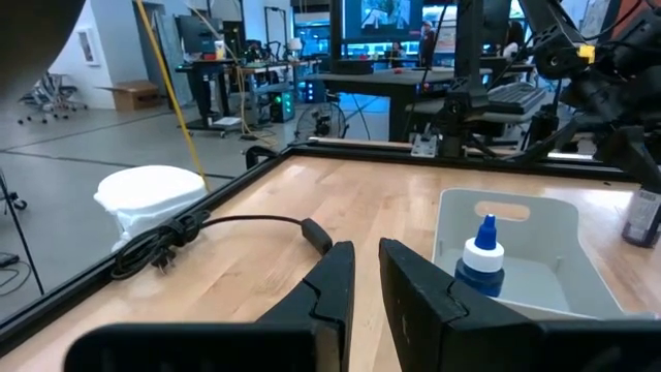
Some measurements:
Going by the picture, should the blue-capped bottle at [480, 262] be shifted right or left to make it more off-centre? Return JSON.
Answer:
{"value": "right"}
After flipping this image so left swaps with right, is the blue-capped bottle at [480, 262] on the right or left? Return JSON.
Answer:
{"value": "left"}
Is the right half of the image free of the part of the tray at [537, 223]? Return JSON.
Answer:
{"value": "no"}
